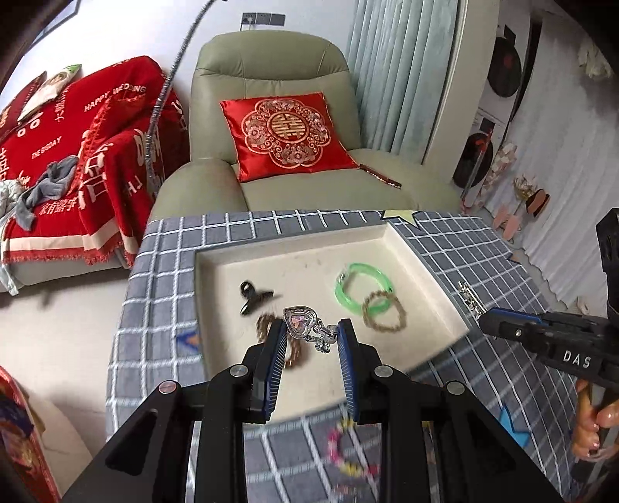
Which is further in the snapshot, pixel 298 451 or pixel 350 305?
pixel 350 305

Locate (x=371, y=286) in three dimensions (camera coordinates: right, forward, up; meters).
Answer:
(0.078, 0.305, -0.029)

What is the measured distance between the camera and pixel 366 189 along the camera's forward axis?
67.9cm

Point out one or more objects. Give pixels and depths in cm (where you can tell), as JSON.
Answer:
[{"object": "black clip", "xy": [250, 296], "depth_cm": 25.3}, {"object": "silver heart-shaped brooch", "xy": [306, 329], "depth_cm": 13.2}, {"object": "red cushion", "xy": [286, 136], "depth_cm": 70.8}, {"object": "beaded bracelet", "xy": [383, 315]}, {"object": "green bangle", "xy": [362, 288]}, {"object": "cream jewelry tray", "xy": [437, 298], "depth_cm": 29.0}]

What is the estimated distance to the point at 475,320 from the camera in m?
0.287

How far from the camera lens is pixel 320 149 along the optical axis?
74.9 cm

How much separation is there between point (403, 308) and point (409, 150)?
35.88 inches

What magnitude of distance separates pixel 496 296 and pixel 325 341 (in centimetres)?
37.1

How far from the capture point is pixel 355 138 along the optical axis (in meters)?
1.013

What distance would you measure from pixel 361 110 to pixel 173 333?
1.341m

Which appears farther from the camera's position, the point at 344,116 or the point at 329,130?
the point at 344,116

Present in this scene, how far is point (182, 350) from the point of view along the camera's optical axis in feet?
0.707

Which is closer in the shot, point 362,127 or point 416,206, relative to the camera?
point 416,206

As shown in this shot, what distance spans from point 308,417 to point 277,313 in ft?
0.389

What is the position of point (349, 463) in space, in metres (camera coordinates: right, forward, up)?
(0.033, 0.157, -0.178)

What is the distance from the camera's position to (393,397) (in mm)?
61

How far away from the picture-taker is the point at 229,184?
615mm

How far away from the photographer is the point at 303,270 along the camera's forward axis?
31.1 centimetres
